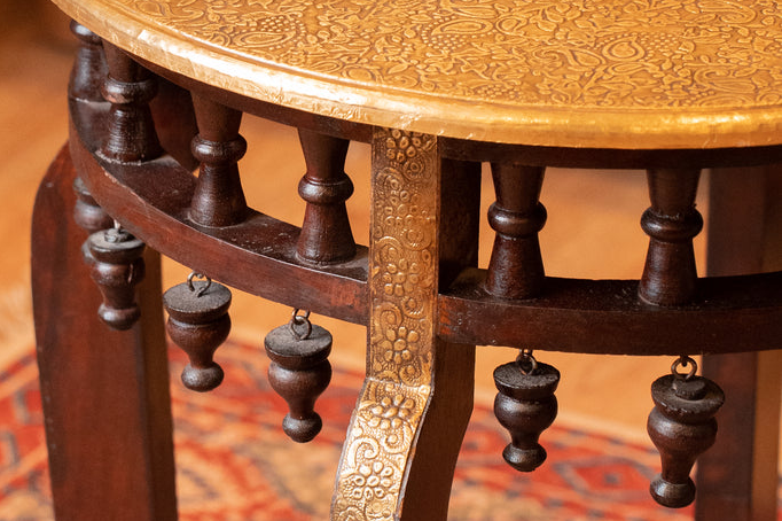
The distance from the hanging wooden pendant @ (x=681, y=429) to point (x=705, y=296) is 6 centimetres.
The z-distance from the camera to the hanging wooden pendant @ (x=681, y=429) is 107 centimetres.
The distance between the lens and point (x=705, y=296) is 106 centimetres.
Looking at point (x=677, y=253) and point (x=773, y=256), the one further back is point (x=773, y=256).
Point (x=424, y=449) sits 108 centimetres from the camera.
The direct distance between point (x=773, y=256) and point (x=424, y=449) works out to 36 centimetres.
